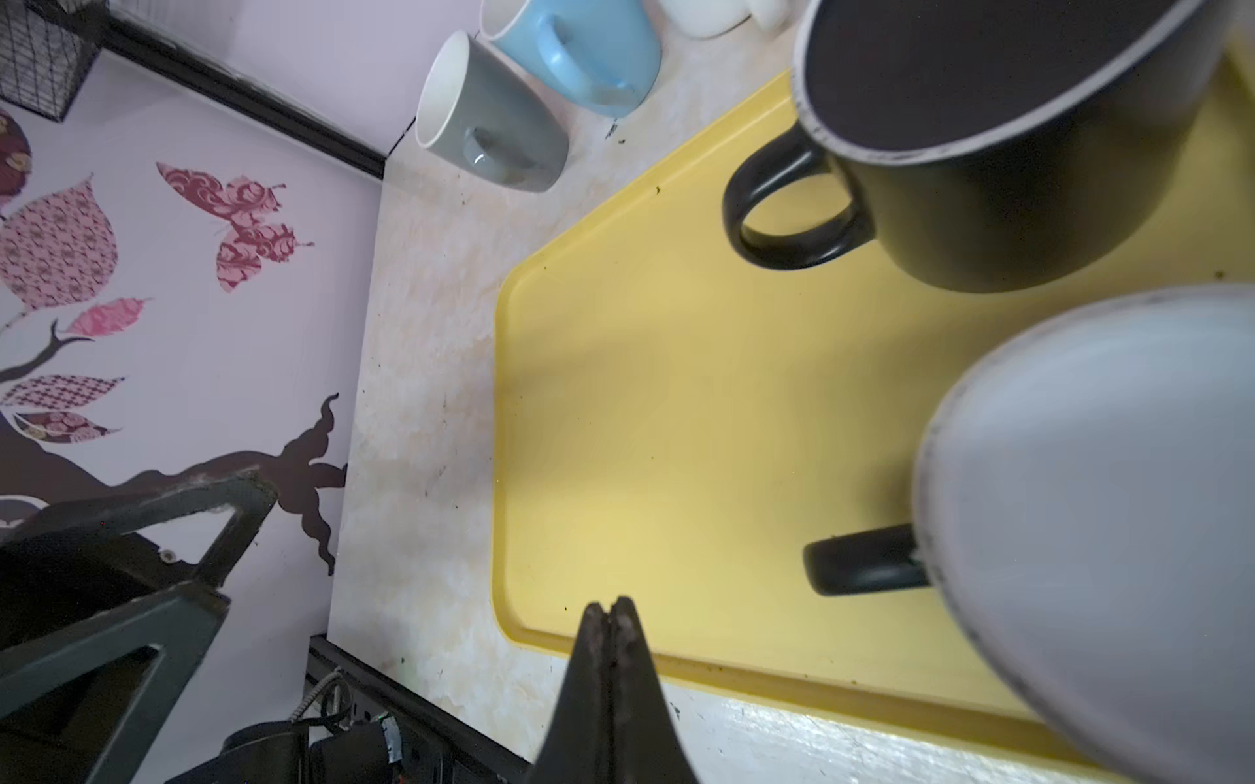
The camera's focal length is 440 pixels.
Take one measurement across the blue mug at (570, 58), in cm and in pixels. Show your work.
True span ≈ 10.1 cm
Opposite edges: (512, 58), (660, 58)
Span in the image = 660 - 512 = 148 px
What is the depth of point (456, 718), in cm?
35.9
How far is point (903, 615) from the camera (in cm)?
16.5
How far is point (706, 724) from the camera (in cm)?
21.2
